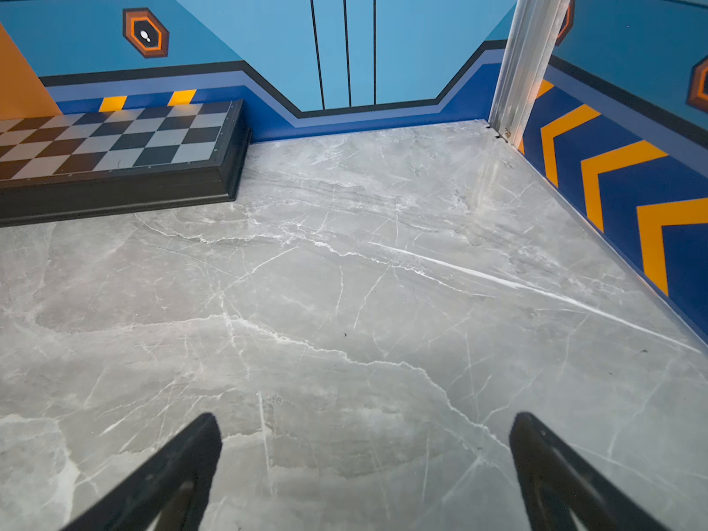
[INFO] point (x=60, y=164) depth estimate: 0.298 m
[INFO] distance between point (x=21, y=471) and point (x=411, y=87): 0.485 m
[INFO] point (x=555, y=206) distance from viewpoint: 0.281 m
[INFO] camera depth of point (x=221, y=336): 0.209 m
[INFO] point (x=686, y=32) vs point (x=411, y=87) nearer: point (x=686, y=32)
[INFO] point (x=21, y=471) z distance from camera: 0.164 m
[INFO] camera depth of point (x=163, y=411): 0.179 m
